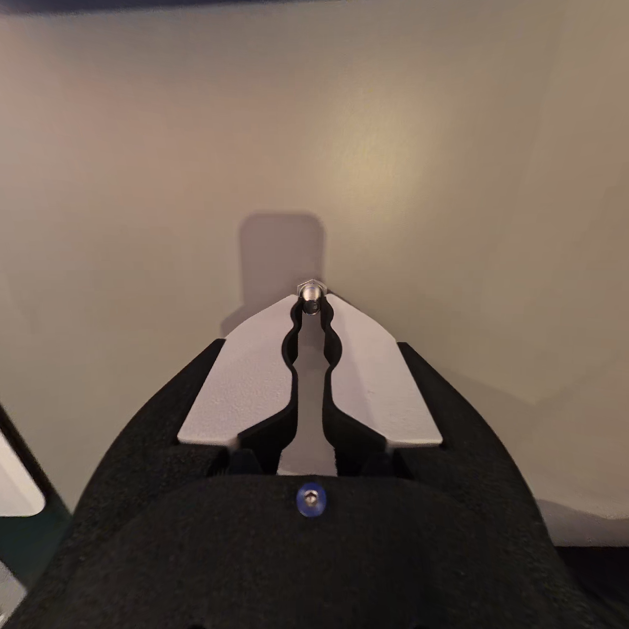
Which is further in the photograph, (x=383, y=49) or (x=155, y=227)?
(x=155, y=227)

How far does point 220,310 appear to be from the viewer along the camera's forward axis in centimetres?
16.9

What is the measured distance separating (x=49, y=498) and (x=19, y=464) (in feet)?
0.166

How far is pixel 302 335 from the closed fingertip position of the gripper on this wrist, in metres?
0.037

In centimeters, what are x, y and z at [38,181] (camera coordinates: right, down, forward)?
(-15.2, -7.3, 14.5)

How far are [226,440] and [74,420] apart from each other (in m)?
0.231

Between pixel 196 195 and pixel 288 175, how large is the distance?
52mm

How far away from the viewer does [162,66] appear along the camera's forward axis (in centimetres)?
12.4

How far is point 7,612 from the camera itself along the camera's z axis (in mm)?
336

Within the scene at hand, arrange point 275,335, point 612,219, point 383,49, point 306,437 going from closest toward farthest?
point 275,335, point 383,49, point 612,219, point 306,437

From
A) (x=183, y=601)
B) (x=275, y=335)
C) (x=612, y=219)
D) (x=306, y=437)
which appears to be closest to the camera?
(x=183, y=601)

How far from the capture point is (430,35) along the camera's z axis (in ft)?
0.381

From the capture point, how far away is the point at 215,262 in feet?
0.518

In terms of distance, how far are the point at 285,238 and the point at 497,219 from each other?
0.379 feet

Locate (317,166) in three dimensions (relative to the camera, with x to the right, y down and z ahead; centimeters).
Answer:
(0.1, -7.7, 13.7)

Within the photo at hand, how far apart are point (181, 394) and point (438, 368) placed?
16.0 cm

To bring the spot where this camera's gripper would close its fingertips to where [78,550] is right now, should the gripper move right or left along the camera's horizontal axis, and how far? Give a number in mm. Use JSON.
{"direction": "left", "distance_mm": 40}

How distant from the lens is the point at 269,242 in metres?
0.152

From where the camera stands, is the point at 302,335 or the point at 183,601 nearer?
the point at 183,601

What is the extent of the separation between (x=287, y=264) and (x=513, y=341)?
0.151 m

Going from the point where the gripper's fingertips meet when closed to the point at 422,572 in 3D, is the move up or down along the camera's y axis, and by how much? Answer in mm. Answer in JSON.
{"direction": "down", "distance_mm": 48}

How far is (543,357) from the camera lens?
171mm

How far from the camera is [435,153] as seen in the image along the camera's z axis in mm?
132

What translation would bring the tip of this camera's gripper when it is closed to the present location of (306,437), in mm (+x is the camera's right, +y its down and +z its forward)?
(-6, 104, 61)

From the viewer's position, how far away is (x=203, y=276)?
6.35 inches

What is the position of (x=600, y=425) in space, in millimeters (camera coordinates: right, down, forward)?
(204, 79, 188)

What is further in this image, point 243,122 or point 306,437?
point 306,437
